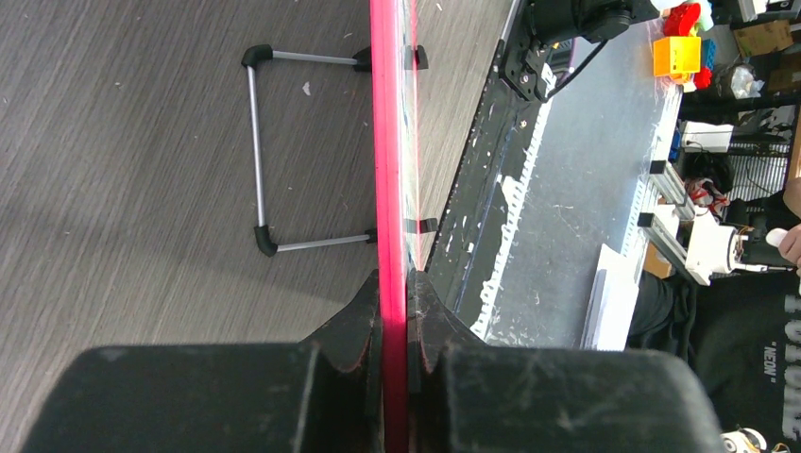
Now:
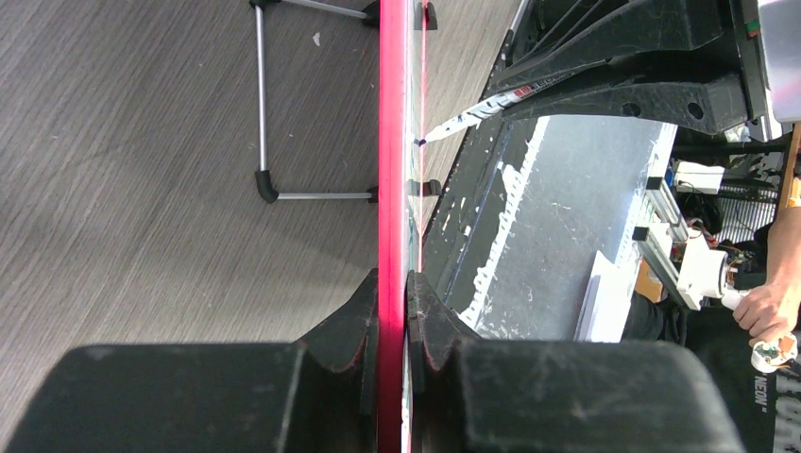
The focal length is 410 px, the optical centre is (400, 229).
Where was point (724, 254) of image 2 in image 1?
[733, 229]
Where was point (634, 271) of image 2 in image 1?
[641, 255]
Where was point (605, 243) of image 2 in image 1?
[610, 234]
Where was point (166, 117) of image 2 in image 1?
[169, 194]
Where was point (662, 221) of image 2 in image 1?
[668, 202]
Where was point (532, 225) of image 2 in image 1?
[535, 230]
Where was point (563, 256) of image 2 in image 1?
[568, 254]
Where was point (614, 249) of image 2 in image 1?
[619, 239]
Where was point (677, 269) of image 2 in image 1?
[685, 247]
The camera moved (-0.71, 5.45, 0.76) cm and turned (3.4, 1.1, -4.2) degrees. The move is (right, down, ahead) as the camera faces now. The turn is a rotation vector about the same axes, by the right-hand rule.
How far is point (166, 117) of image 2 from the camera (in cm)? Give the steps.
Match in image 1: (169, 194)
Lens distortion: small
Corrected for the turn = (169, 194) rotated by (-3.4, -1.1, 4.2) degrees = (162, 201)
Parallax in y = 201 - 117 = 84 px
Pixels from centre = 201 - 229 = -28 px
Depth = (focal length * move down - pixels from centre * move ahead) / parallax = (410 * 5.45 - (-28) * 0.76) / 84 = (2234.5 - (-21.28)) / 84 = 2255.78 / 84 = 26.9 cm
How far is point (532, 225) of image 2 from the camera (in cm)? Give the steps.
Match in image 1: (535, 230)
Lens distortion: small
Corrected for the turn = (535, 230) rotated by (-3.4, -1.1, 4.2) degrees = (525, 264)
Parallax in y = 264 - 225 = 39 px
Pixels from centre = 264 - 229 = 35 px
Depth = (focal length * move down - pixels from centre * move ahead) / parallax = (410 * 5.45 - 35 * 0.76) / 39 = (2234.5 - 26.6) / 39 = 2207.9 / 39 = 56.6 cm
